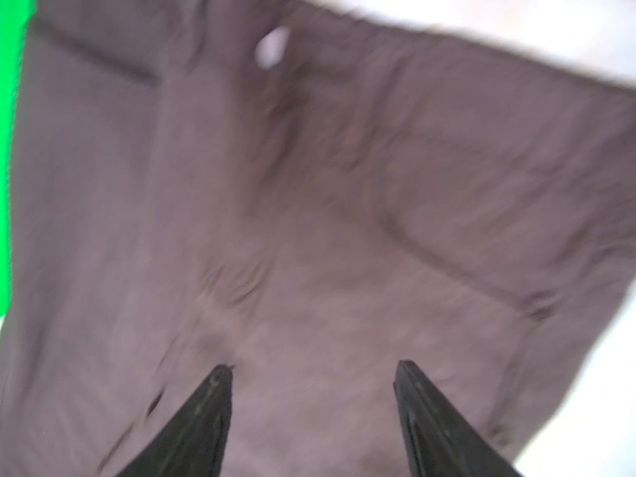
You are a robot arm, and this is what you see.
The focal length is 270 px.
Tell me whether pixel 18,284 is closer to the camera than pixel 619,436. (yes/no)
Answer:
no
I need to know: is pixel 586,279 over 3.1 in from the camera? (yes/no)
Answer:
yes
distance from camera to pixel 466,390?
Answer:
The camera is 6.2 in from pixel 466,390.
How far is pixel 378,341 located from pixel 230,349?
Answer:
They're about 4.5 in apart.
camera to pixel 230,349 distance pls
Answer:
Roughly 8.2 in.
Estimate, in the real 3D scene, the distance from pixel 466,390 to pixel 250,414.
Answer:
6.1 in
